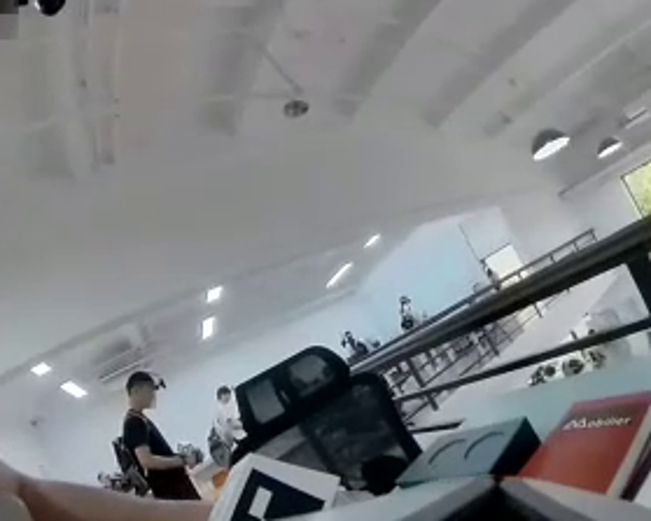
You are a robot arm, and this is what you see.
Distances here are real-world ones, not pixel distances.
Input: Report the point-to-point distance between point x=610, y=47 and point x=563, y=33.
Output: About 0.88 meters.
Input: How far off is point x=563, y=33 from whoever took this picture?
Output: About 3.37 meters.
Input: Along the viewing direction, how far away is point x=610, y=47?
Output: About 3.41 meters.
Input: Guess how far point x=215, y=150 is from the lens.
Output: About 3.92 meters.
